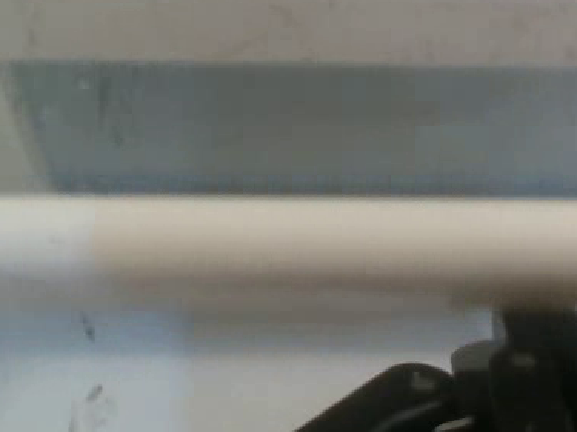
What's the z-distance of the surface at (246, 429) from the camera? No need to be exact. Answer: ~404 mm
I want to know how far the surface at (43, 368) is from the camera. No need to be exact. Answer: ~430 mm
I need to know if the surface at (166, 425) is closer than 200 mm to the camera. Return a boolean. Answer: false
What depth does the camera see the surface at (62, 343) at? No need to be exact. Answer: ~437 mm
